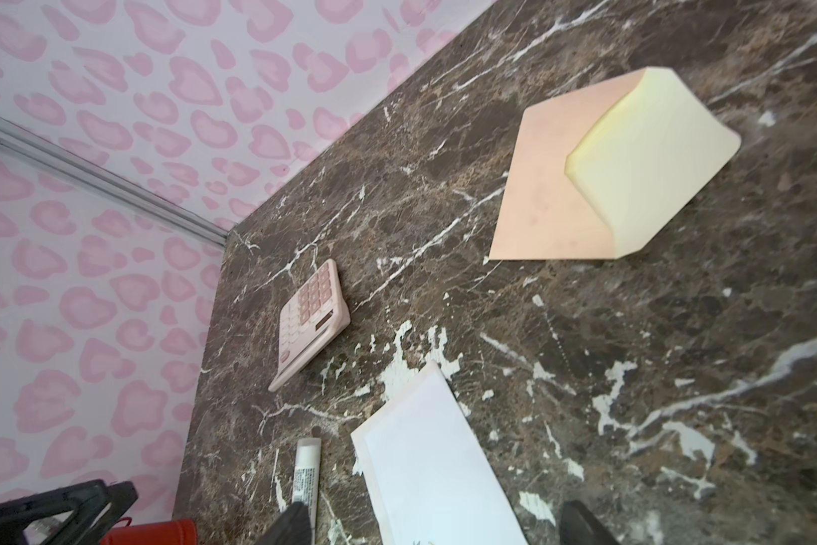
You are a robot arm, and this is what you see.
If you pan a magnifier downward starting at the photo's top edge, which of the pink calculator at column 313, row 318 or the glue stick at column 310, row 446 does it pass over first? the pink calculator
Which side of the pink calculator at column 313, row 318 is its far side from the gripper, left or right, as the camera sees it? left
